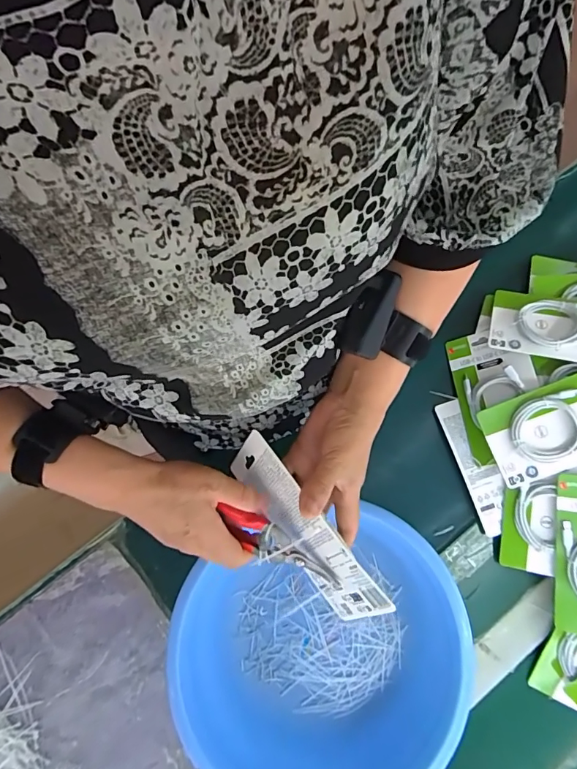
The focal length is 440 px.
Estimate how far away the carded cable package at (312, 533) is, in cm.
39.0
